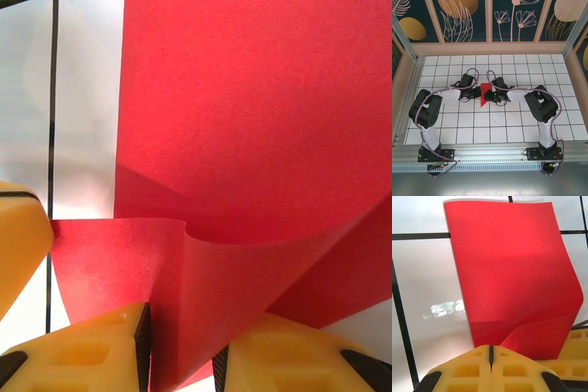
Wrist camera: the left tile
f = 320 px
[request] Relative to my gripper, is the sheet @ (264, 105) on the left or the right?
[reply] Right.
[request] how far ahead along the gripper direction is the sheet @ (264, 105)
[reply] 1.2 cm.
